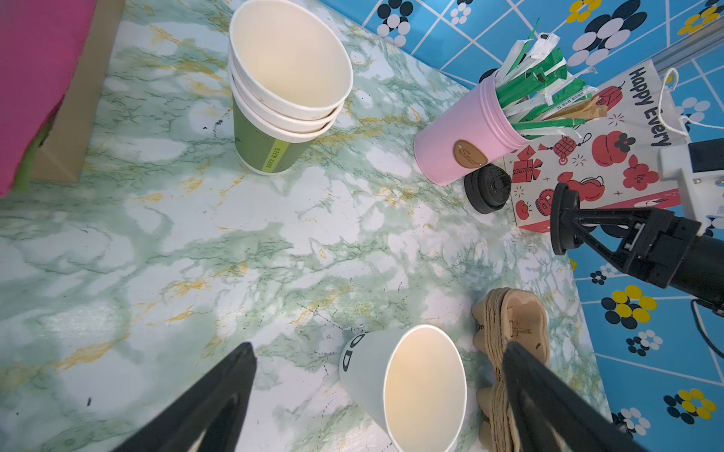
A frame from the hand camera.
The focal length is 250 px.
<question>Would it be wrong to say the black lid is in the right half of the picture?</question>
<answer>no</answer>
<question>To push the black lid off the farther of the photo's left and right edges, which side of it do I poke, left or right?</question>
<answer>right</answer>
